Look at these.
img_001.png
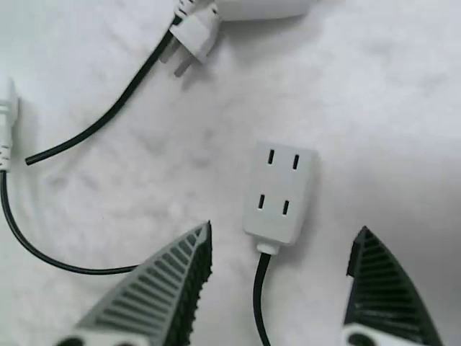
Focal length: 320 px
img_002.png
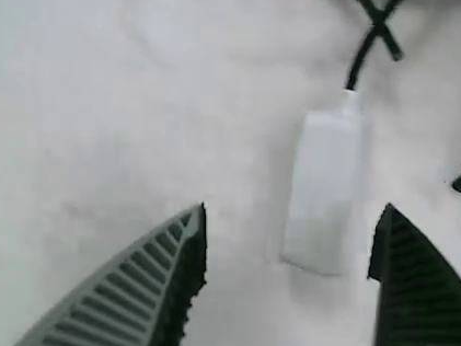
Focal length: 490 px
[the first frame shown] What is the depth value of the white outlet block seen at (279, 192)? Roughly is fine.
Its depth is about 6 inches.
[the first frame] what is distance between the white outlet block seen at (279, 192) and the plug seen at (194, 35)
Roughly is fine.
Estimated: 4 inches.
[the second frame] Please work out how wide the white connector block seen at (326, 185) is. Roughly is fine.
About 1 inch, judging by the image.
